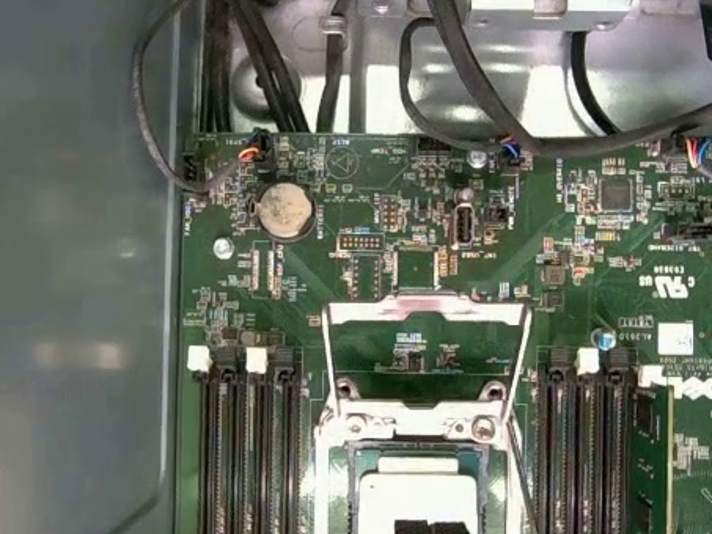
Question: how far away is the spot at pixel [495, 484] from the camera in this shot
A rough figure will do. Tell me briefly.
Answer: From the lens, the spot at pixel [495, 484] is about 0.22 meters away.

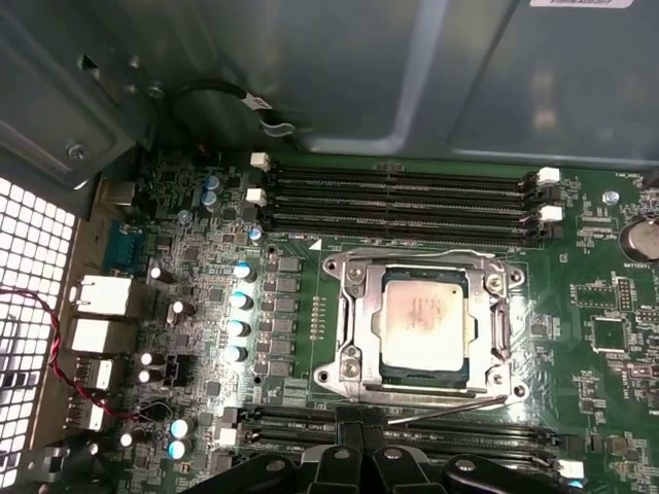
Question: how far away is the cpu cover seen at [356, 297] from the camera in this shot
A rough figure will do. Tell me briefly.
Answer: From the lens, the cpu cover seen at [356, 297] is about 0.20 meters away.

